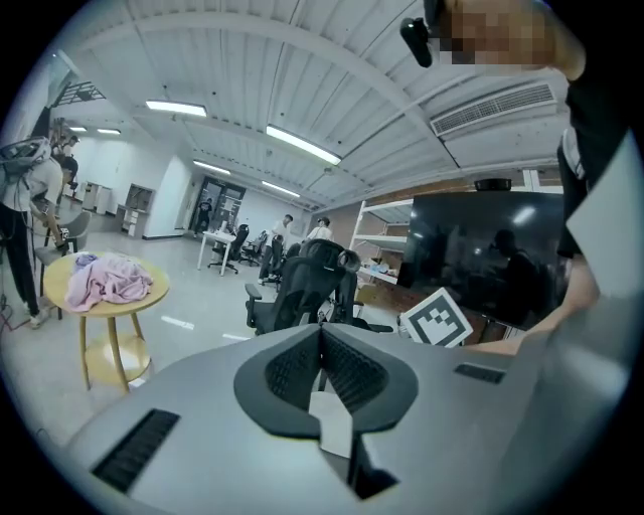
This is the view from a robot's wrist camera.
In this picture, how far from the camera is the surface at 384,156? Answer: 218 centimeters
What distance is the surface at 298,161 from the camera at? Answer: 313 centimeters
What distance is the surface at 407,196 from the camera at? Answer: 228 centimeters
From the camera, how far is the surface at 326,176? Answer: 350 centimeters
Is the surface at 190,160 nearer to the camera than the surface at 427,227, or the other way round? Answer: The surface at 427,227
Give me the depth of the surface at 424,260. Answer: 89 centimeters
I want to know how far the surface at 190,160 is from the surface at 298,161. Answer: 345 centimeters
